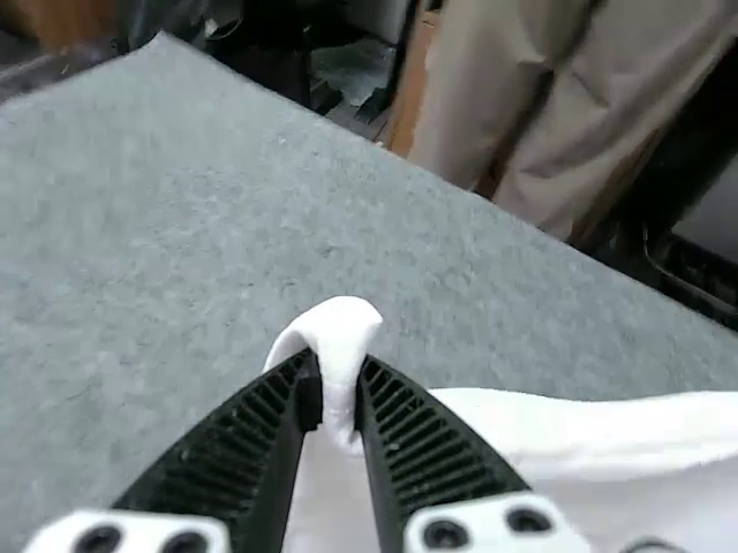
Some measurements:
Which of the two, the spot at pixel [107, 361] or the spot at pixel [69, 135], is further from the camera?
spot at pixel [69, 135]

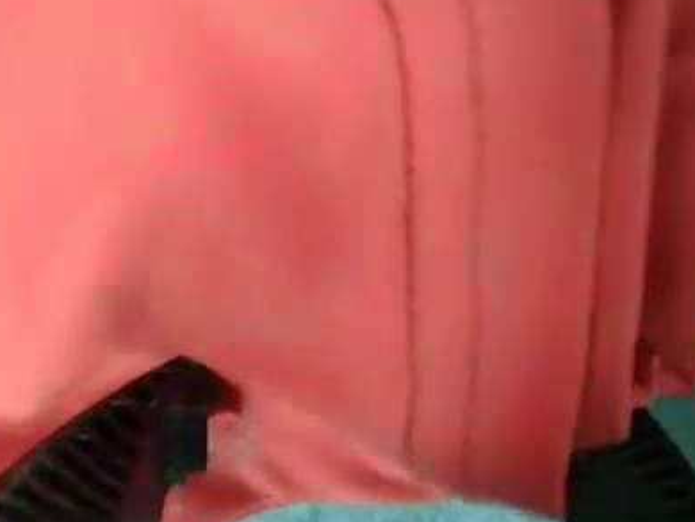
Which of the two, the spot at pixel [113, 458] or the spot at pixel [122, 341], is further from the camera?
spot at pixel [122, 341]

